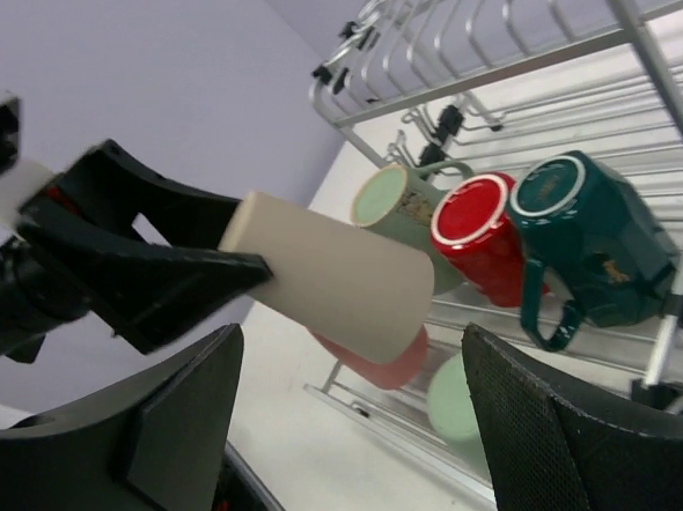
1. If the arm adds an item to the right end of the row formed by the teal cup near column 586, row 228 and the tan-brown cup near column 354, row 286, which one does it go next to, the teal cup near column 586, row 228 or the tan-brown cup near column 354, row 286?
The teal cup.
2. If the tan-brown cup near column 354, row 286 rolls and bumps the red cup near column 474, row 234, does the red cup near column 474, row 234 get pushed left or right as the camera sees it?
Right.
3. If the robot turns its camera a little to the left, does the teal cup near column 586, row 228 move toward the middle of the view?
No.
